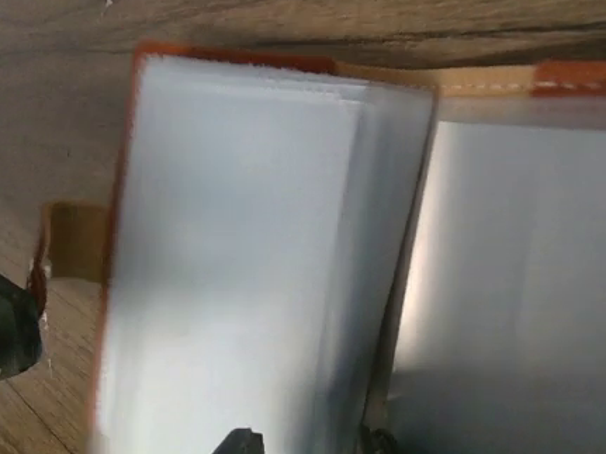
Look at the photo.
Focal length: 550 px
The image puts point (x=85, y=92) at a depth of 186 millimeters.
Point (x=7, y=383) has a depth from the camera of 231 millimeters.
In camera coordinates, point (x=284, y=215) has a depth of 100 millimeters.
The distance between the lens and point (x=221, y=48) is 137 millimeters.
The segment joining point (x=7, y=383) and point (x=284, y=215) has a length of 194 millimeters.
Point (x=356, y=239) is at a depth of 92 millimeters.
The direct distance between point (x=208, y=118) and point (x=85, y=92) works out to 91 millimeters.
